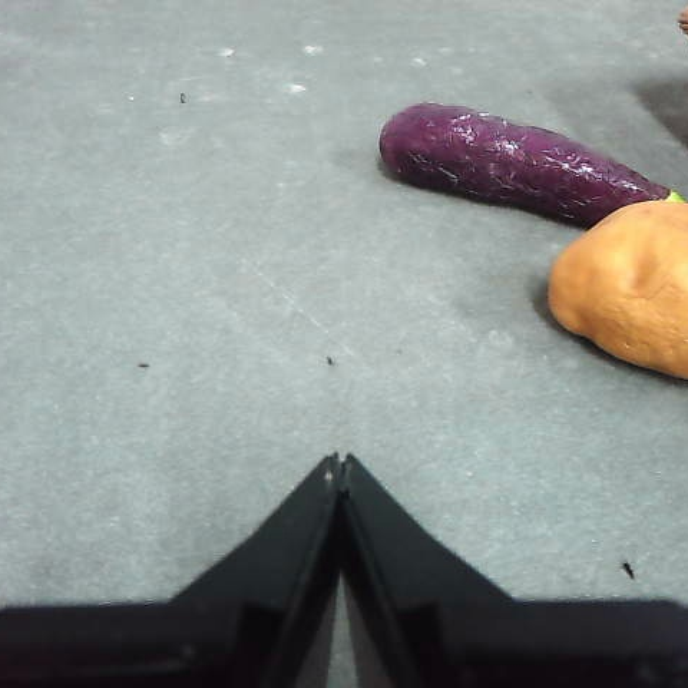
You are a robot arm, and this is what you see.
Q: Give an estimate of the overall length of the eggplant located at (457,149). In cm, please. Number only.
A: 14.5
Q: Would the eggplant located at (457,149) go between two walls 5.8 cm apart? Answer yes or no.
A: Yes.
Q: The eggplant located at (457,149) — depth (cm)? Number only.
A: 32.8
